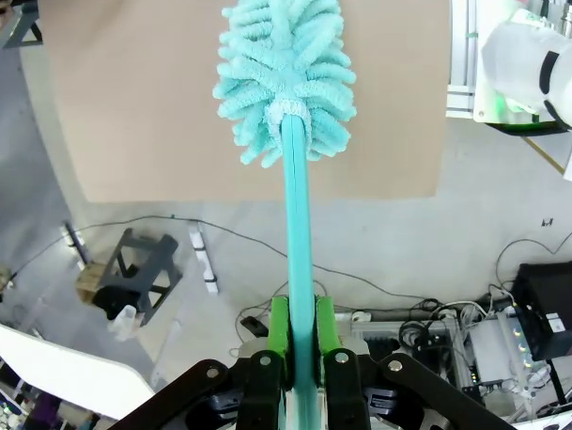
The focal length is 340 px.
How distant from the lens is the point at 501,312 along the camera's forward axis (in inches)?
65.49

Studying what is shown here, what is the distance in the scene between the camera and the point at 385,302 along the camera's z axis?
178.0cm

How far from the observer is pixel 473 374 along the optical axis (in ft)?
5.011

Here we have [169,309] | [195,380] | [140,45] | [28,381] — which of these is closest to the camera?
[195,380]

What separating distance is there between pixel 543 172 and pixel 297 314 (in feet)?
5.334

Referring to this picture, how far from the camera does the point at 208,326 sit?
6.987ft

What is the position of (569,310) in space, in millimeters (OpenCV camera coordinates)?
(1393, 463, 1210)

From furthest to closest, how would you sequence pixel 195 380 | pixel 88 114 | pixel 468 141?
1. pixel 468 141
2. pixel 88 114
3. pixel 195 380

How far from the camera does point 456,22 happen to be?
1.433ft

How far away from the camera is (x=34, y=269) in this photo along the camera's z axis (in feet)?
7.164

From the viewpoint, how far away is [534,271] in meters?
1.467

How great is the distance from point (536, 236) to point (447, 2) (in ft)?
5.178

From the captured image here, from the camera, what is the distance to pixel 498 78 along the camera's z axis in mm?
436

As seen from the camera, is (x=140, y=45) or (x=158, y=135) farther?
(x=158, y=135)

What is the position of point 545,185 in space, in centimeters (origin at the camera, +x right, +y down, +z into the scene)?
(120.7, -14.1, 126.3)

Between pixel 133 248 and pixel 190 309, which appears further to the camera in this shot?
pixel 190 309

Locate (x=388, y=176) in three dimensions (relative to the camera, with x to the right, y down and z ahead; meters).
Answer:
(0.144, -0.055, 0.465)

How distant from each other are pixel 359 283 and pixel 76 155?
1.504m

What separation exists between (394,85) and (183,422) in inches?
16.41

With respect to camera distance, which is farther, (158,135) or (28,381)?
(28,381)

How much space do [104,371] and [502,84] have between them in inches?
52.55

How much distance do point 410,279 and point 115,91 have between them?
1.607 meters

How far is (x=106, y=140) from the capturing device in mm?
488
